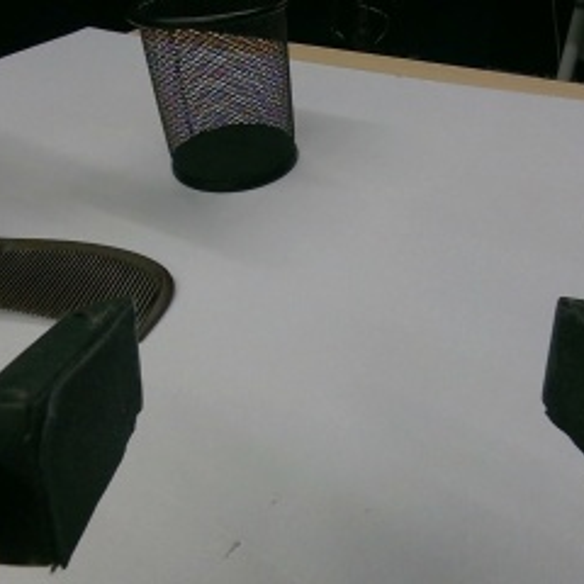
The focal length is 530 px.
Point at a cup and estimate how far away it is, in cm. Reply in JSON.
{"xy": [225, 91], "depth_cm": 28.2}
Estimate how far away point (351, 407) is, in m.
0.199
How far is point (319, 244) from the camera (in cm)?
27.5
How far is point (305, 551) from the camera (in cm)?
16.1
